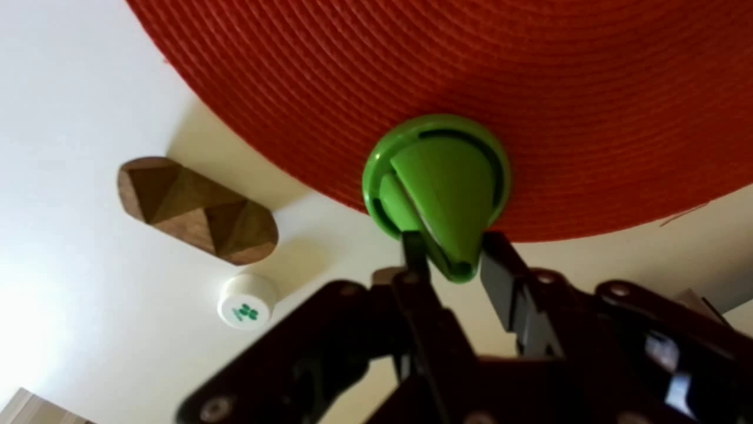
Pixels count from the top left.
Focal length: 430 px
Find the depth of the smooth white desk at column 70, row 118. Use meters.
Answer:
0.195m
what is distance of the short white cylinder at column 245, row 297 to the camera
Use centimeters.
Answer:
23.6cm
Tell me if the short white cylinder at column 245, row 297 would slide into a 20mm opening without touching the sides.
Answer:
Nope
